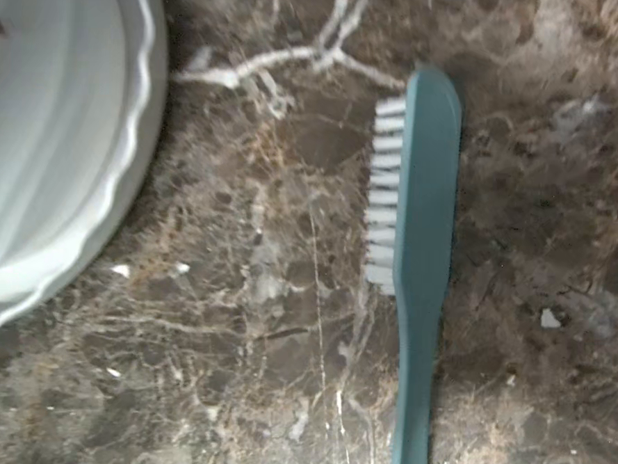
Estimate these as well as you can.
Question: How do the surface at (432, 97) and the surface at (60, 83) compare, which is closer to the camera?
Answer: the surface at (432, 97)

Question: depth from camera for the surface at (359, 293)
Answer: It's roughly 7.0 inches from the lens.

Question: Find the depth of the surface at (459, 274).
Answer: I'd say 6.4 inches.

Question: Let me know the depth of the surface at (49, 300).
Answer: Around 9.4 inches.

